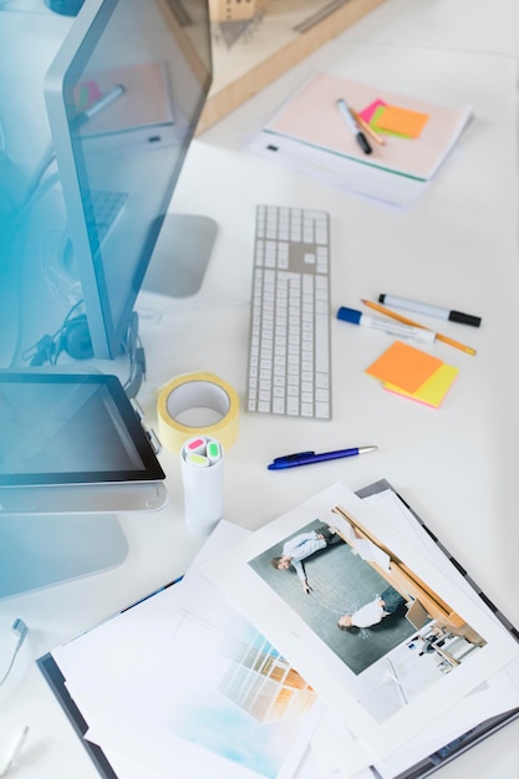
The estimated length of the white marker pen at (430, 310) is 16 cm.
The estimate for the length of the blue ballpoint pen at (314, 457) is 15 cm.
